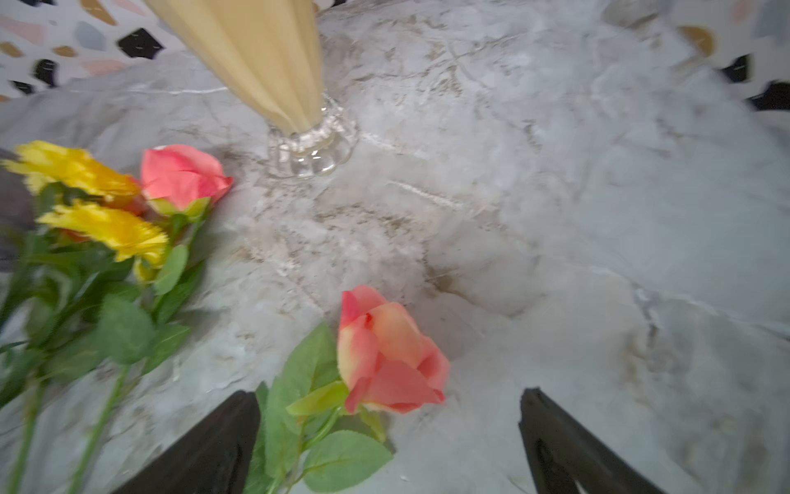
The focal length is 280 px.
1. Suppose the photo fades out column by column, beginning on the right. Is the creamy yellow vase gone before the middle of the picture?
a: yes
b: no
b: no
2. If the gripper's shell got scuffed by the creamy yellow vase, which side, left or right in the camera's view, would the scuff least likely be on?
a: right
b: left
a: right
